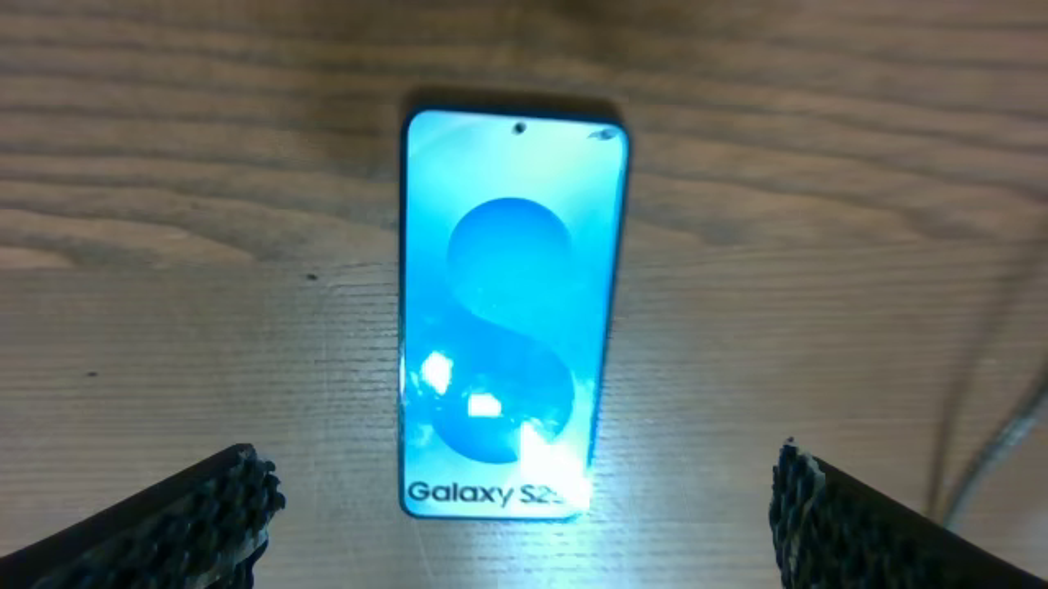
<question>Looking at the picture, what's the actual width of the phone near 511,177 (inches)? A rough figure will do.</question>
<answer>I'd say 3 inches.</answer>
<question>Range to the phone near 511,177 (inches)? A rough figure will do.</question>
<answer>Maybe 7 inches.</answer>
